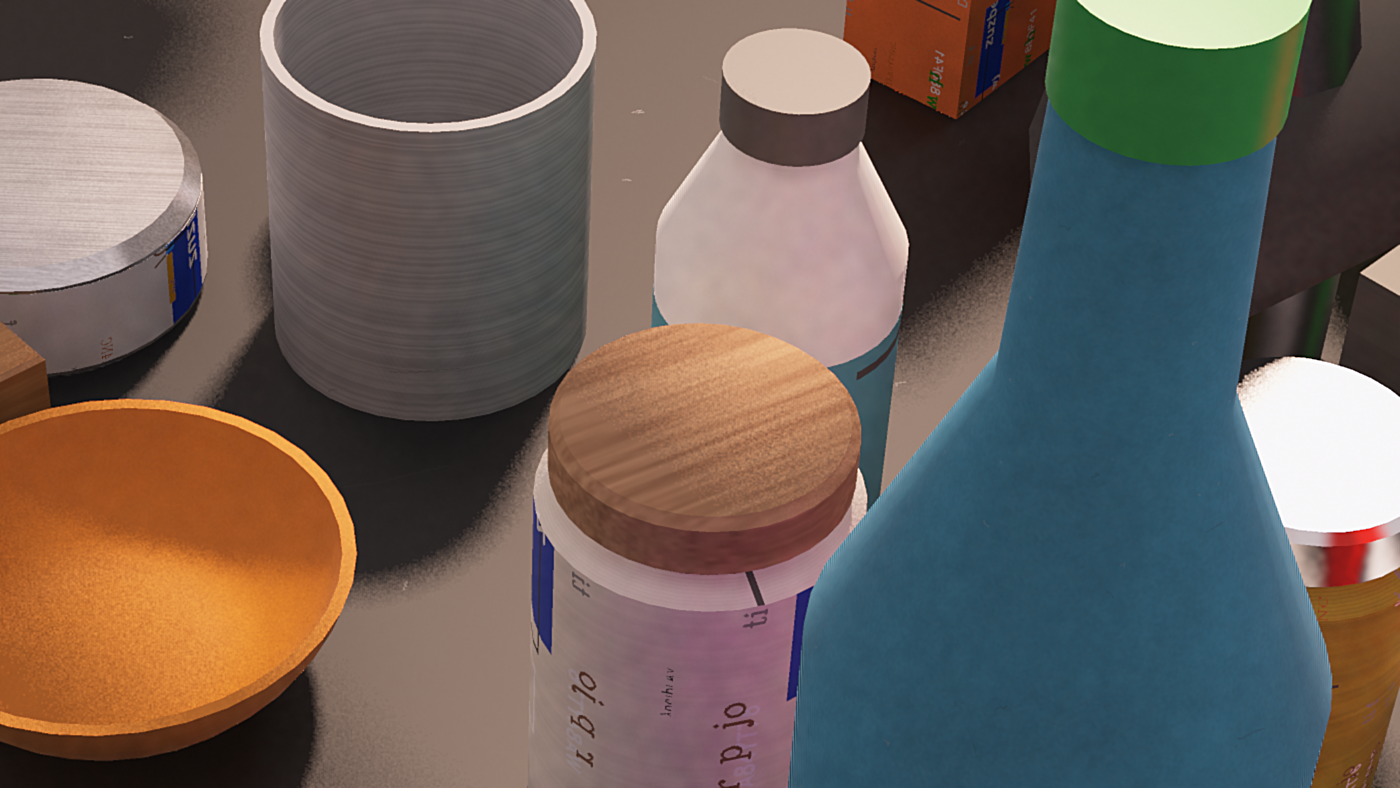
How much distance separates the camera from point (61, 493)?
Answer: Approximately 71.7 cm.
Depth estimate for the bowl at (157, 575), please.
Answer: Roughly 71.5 cm.
How distant is the bowl at (157, 575) from the jar at (682, 557)?
Answer: ~17.6 cm
